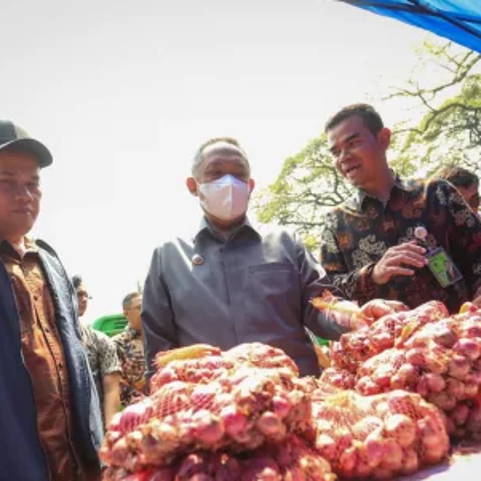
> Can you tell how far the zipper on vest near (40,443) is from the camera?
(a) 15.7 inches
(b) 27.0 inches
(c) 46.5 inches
(c)
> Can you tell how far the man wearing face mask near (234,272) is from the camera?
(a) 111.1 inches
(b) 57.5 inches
(b)
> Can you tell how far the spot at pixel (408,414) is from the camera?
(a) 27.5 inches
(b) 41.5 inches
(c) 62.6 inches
(a)
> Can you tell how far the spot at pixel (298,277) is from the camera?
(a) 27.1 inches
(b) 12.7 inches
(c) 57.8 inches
(c)
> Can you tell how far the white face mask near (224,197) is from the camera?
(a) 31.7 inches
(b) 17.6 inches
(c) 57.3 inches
(c)
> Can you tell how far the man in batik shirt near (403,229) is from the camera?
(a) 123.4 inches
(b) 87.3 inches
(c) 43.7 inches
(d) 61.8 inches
(d)
